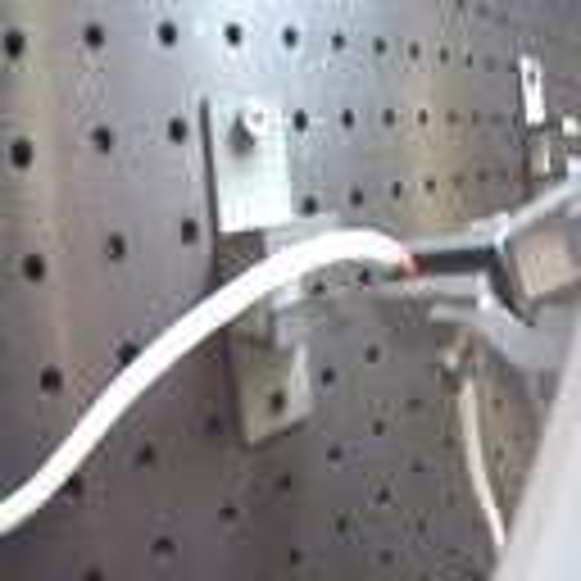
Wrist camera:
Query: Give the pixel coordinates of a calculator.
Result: I can't see the calculator here.
Query: Point to a clip, then give the depth in cm.
Result: (274, 342), 13.6 centimeters
Query: how far away is point (138, 483) from the camera in this shot
Give it in cm.
Result: 13.9 centimeters
